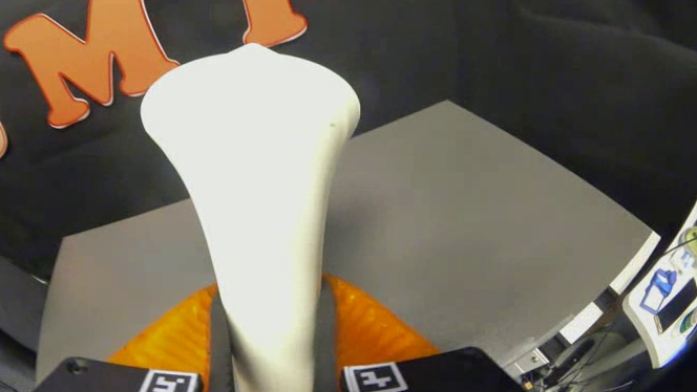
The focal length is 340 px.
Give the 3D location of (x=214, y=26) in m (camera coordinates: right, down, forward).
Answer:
(-0.327, -0.490, 0.706)

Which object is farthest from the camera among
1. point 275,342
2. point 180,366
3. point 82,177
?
point 82,177

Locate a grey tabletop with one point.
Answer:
[463,223]

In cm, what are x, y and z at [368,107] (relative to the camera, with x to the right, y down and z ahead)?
(7.3, -32.7, 107.3)

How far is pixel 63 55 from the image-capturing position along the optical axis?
21.23 inches

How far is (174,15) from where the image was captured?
2.077 feet

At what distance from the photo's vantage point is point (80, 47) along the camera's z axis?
21.81 inches

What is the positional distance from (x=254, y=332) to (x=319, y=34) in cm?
93.8

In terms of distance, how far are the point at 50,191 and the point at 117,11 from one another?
2.257 feet

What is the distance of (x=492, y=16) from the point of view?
0.838 m

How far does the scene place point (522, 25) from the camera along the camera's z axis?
2.569ft

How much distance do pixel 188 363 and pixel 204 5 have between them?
2.892 ft

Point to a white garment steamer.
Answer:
[257, 172]

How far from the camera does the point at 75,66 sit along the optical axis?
57.8 cm

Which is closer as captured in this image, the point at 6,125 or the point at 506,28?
the point at 6,125

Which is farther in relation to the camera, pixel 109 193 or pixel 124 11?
pixel 109 193

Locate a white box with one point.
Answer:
[653, 297]

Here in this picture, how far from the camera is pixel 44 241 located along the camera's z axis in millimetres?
871

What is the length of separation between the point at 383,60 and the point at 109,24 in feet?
2.677

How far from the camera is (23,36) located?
0.435 m
